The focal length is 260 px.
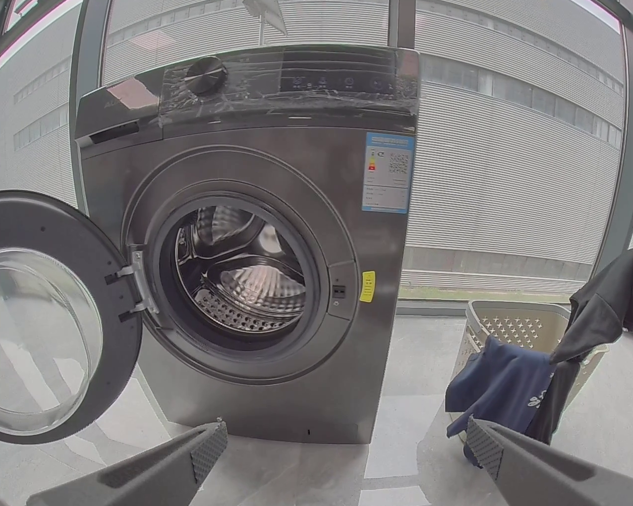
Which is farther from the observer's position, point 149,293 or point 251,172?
point 149,293

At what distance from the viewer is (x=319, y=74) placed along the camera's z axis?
12.74 inches

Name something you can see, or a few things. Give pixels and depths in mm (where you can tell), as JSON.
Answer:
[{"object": "drum", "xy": [247, 281], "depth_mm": 671}, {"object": "door", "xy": [26, 312]}, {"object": "washer", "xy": [263, 213], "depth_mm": 400}]

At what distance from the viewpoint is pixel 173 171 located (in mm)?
396

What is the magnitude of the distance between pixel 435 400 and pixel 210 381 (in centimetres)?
69.9

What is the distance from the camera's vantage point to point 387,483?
0.458 m

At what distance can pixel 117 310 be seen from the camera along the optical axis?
413 mm

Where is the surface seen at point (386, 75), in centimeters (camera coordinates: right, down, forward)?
(8.9, -24.6, 31.3)

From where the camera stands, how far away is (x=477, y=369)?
1.561 feet

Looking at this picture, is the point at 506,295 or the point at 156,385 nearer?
the point at 156,385

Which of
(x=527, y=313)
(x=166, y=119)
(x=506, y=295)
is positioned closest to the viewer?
(x=166, y=119)

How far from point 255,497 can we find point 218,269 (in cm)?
60.4

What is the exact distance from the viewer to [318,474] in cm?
49.7

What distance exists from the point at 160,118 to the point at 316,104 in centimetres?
24.2

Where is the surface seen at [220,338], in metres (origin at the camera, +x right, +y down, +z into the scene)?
(-0.215, 0.182, 0.532)

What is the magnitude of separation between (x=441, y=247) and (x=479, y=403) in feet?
2.952

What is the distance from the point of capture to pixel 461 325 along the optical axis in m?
1.135

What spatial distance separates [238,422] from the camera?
57.2 cm
